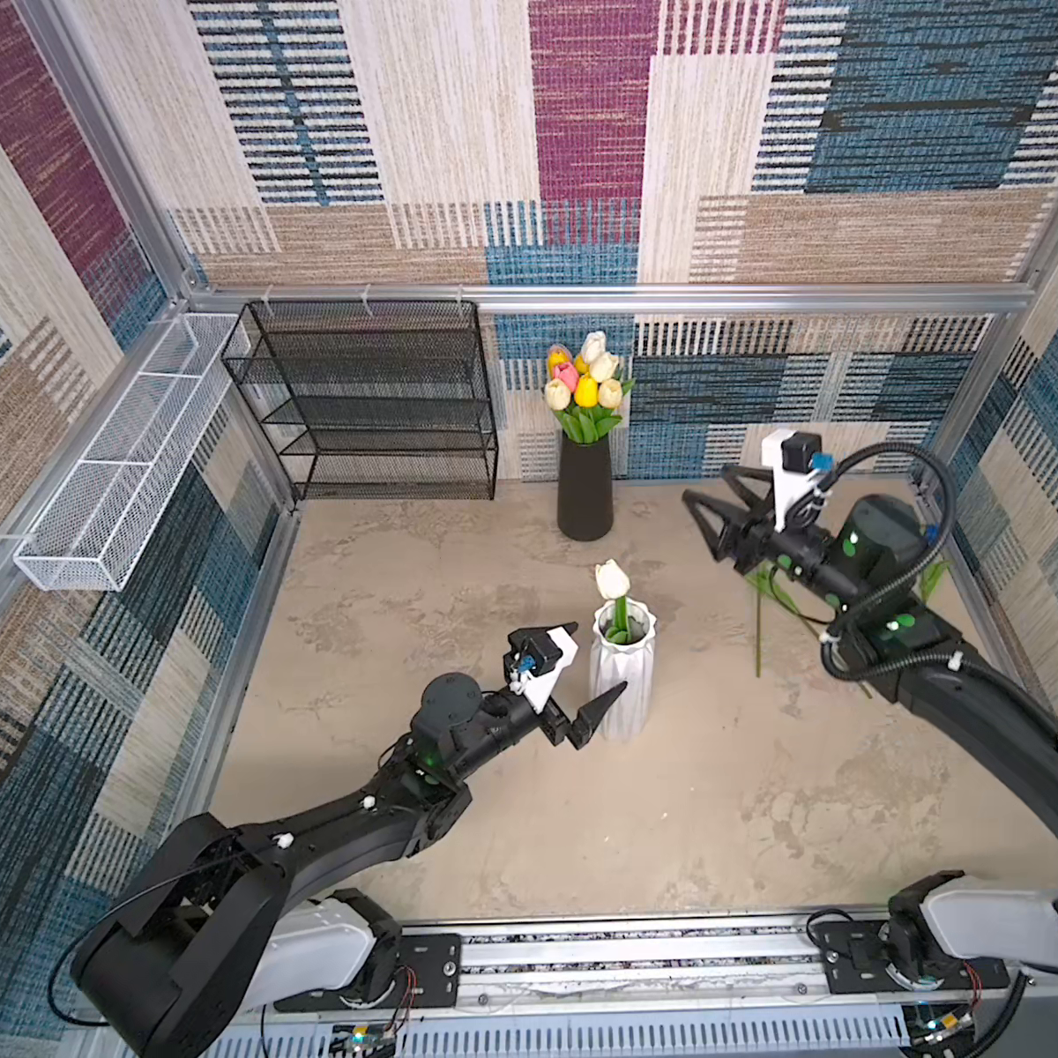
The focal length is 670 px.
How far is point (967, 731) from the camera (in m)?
0.529
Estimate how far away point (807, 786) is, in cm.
88.3
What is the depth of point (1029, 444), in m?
1.010
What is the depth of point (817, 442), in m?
0.614
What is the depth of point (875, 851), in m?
0.835
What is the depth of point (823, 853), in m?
0.831
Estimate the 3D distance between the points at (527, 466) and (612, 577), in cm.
57.4
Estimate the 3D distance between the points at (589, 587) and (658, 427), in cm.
32.4
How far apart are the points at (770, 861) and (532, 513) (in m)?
0.668
